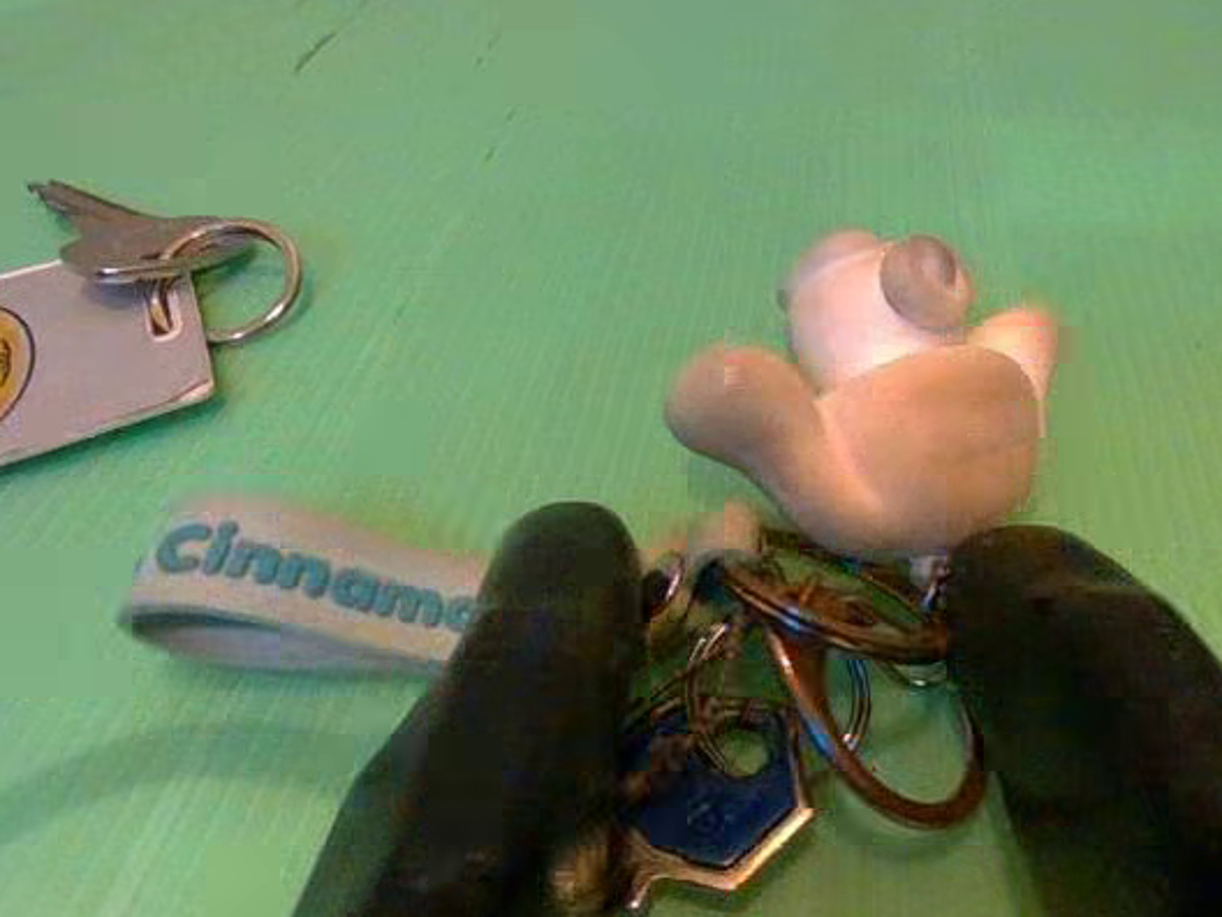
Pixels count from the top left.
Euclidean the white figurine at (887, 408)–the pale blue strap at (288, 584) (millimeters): 64
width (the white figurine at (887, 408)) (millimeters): 32
